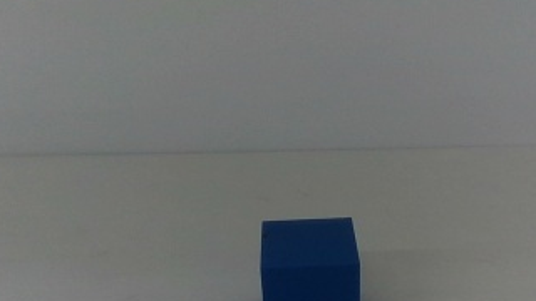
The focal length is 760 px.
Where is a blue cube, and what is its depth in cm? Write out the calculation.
Location: (310, 268)
Edges: (261, 284), (359, 280)
Size in the image = √((359 − 261)² + (284 − 280)²) = 98 px
Physical size ≈ 4.9 cm
Depth = focal length × physical size ÷ size in the image = 760 × 4.9 ÷ 98 = 38.0 cm
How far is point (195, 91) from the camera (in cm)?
63.5
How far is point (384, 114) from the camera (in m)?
0.643
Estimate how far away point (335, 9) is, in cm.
60.3
